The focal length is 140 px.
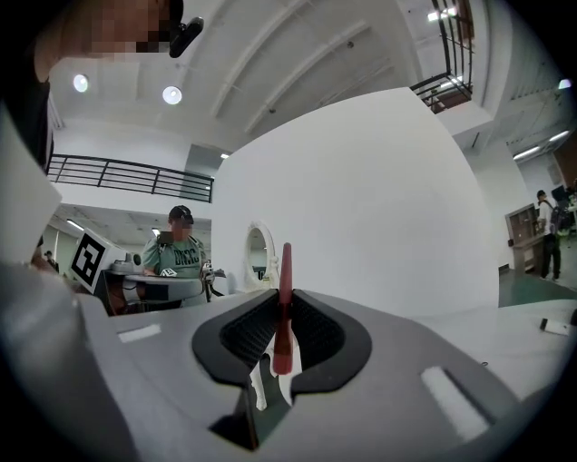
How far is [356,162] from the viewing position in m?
0.730

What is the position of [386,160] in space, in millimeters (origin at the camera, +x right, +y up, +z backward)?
(537, 382, -601)

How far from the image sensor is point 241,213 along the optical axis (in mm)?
1832

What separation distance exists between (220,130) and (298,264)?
560.2cm

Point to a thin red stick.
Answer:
(286, 261)

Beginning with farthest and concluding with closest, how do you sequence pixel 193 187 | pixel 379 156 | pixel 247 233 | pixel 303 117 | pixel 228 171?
1. pixel 193 187
2. pixel 228 171
3. pixel 247 233
4. pixel 303 117
5. pixel 379 156

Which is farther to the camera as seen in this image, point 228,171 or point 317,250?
point 228,171

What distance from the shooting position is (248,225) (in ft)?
5.441

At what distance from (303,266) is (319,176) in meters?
0.664

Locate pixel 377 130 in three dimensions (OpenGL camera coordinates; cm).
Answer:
(53.8, 60.0, -62.1)

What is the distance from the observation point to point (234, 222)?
201.5cm

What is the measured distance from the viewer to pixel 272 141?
1.423 meters

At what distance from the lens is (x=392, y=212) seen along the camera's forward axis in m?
0.590

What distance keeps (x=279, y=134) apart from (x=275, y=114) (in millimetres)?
4148

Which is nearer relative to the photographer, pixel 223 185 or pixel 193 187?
pixel 223 185

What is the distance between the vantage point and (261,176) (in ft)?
4.987

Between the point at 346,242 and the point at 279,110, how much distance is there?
534.7cm

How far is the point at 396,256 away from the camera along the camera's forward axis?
56.6 centimetres
